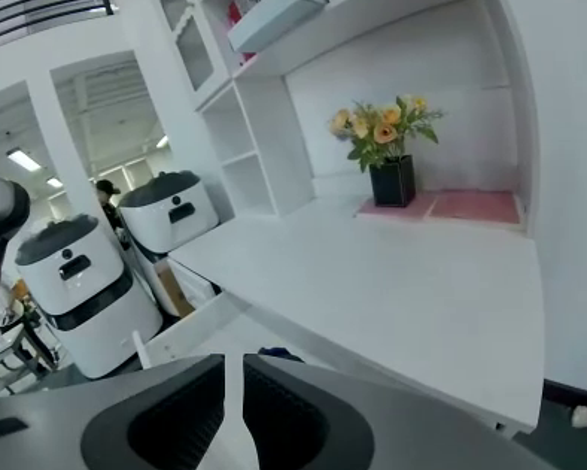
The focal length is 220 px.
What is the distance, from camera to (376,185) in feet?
1.979

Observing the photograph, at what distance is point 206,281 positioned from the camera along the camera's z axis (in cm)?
55.7

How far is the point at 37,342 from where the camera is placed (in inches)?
45.64

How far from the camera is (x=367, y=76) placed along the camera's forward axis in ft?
2.037

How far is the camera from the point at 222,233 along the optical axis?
85.9 centimetres

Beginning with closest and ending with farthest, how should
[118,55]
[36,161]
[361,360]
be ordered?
[361,360] < [118,55] < [36,161]

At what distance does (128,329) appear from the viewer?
3.182 ft

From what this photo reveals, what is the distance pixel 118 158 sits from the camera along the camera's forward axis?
8.731 feet

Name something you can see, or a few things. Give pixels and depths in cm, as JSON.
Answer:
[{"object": "drawer", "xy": [191, 323], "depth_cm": 47.1}]

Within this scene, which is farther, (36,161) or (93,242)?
(36,161)

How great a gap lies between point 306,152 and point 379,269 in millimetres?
634

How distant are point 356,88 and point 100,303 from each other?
144.1 centimetres

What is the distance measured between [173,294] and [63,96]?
2.537 meters

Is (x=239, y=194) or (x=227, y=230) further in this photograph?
(x=239, y=194)

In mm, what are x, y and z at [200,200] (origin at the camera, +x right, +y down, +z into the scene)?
(-542, -208, 1249)

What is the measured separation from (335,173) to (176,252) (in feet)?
2.260

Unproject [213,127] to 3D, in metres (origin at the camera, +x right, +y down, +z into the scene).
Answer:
(-0.323, -0.465, 0.875)

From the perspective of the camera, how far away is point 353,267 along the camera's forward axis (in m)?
0.435
